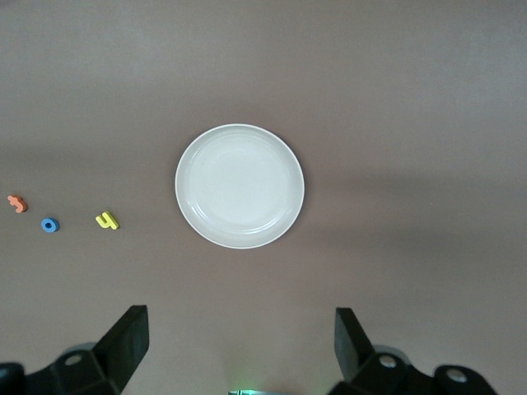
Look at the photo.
Report the horizontal and vertical correction that brings the gripper in line with the plate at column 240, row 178. No need to be exact. -> 1 inch left; 2 inches up
How far in the gripper's pointing direction does the plate lie beyond the fingertips? No need to be exact. -> around 14 inches
